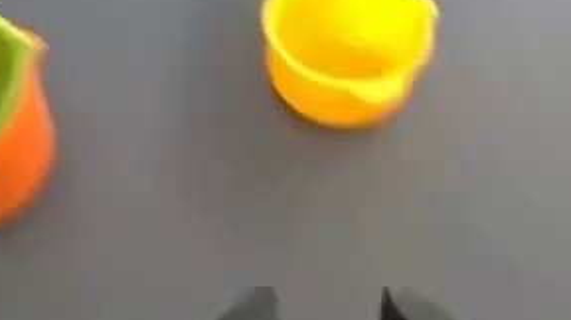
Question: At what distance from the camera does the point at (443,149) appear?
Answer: about 0.303 m

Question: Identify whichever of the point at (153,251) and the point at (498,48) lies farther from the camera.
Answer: the point at (498,48)

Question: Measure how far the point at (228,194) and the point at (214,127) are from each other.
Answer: about 0.036 m

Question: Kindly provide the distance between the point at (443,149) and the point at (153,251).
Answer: about 0.139 m

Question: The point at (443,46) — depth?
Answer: about 0.337 m

